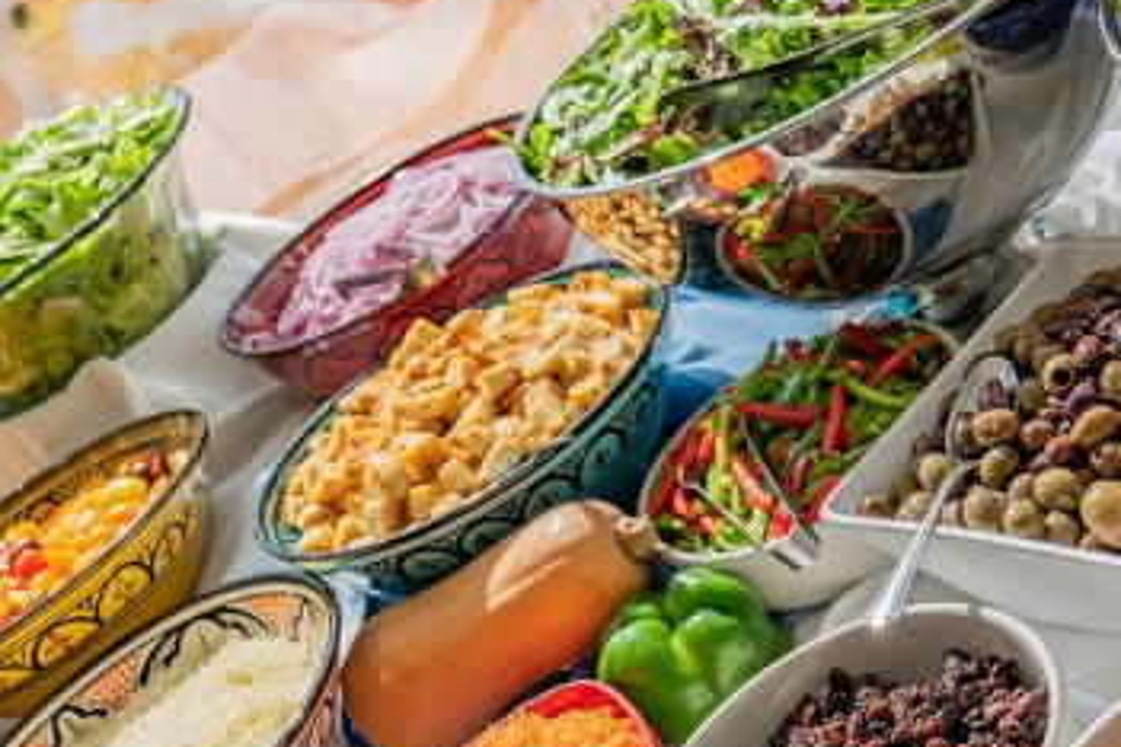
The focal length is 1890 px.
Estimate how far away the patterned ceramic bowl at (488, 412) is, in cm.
156.0
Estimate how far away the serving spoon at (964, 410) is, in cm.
125.1
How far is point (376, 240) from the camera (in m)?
1.923
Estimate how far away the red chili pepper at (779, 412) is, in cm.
146.7
